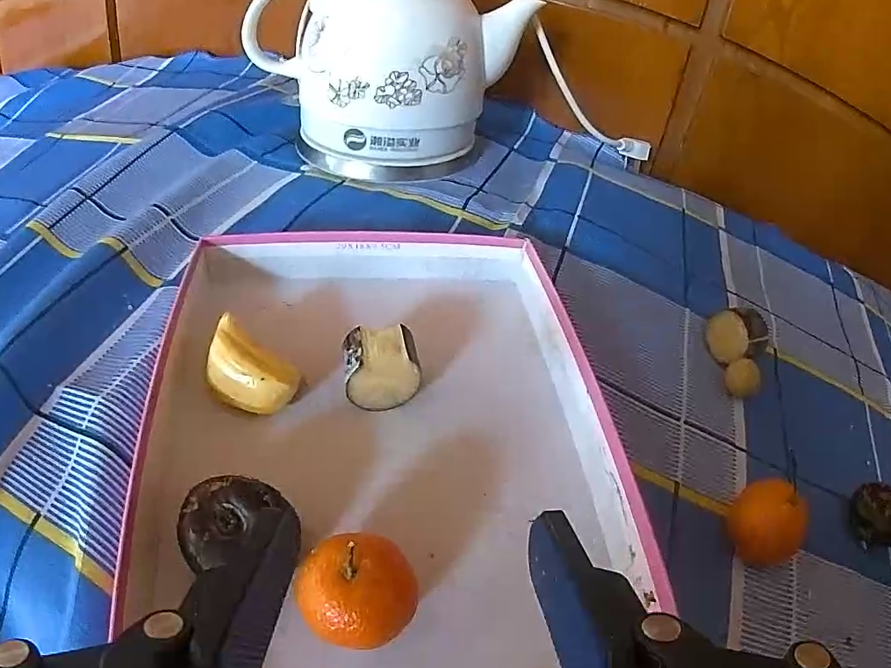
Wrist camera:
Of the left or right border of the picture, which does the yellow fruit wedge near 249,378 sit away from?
Right

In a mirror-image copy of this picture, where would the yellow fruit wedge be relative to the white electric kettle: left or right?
Right

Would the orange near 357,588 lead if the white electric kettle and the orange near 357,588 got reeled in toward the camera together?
Yes

